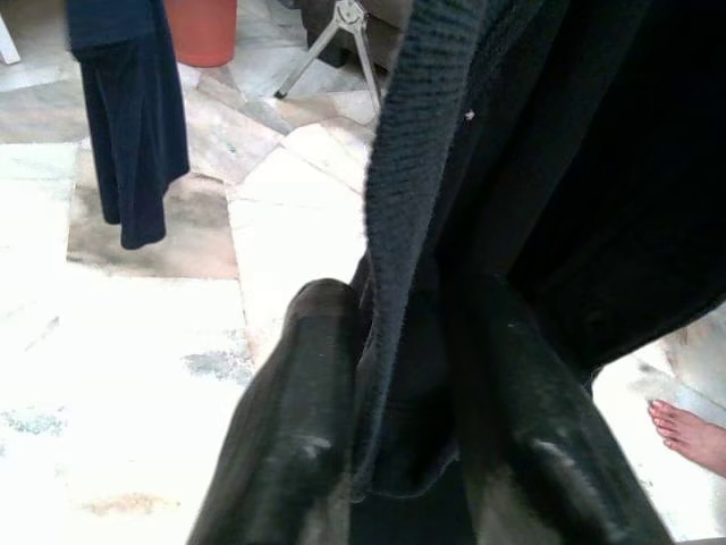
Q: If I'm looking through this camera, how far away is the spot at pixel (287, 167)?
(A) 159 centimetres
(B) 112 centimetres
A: B
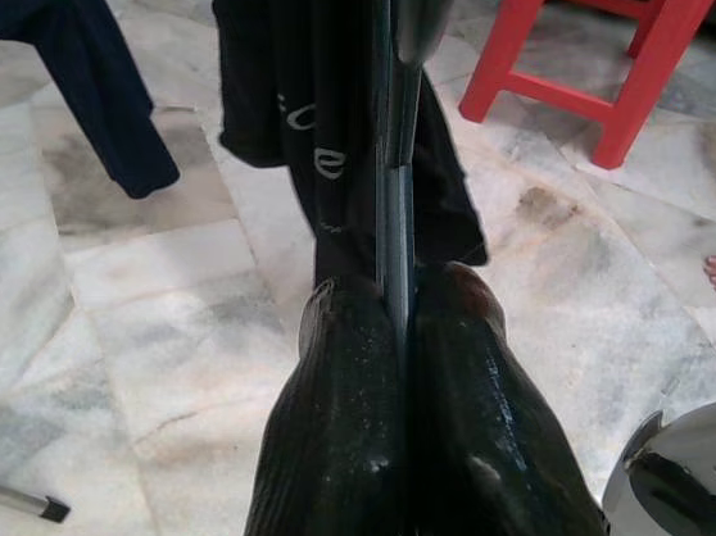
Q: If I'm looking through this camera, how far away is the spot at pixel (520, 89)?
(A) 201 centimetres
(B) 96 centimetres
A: B
